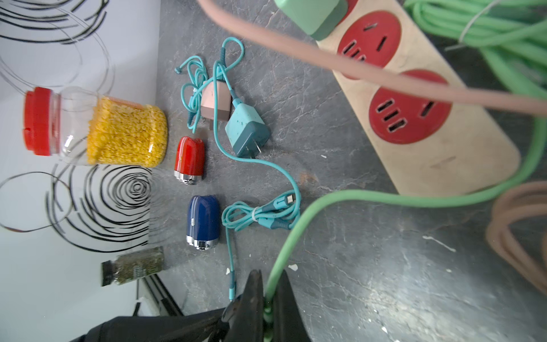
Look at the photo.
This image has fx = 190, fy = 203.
Q1. If the column index for the green adapter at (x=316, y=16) were accidentally copied from the blue shaver, would it be too large or too small, with columns numbered left to right?
A1. Too small

Q2. Seen from the camera, does reaching the green adapter from its right put the hand between the blue shaver and the green adapter?
A2. No

Q3. If this photo were converted to a disparity image with closer points shown lighter, which would be darker, the teal charger block at (x=248, y=131) or the green adapter?
A3. The teal charger block

Q4. Is the sign of range_to(the green adapter) minus range_to(the blue shaver) positive or negative?
A4. Negative

